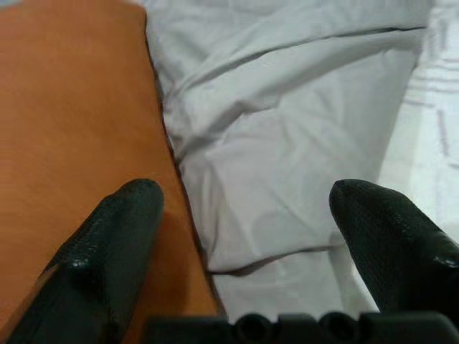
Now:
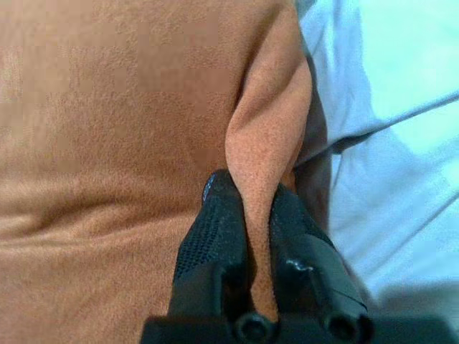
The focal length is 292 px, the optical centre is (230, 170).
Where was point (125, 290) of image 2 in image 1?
out of view
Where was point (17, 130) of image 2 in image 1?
out of view
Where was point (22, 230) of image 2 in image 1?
out of view
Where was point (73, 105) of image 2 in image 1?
out of view
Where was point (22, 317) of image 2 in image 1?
out of view
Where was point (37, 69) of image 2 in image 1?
out of view
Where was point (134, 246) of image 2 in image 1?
out of view
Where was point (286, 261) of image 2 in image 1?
on the gripper
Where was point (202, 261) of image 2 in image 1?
on the gripper
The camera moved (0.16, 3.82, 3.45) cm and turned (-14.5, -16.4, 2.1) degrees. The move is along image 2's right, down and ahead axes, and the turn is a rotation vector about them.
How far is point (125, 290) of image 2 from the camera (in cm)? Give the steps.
Match in image 1: out of view, so can't triangulate
Estimated depth ≈ 9.0 cm
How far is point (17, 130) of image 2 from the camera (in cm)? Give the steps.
Match in image 1: out of view, so can't triangulate
Estimated depth ≈ 10.2 cm
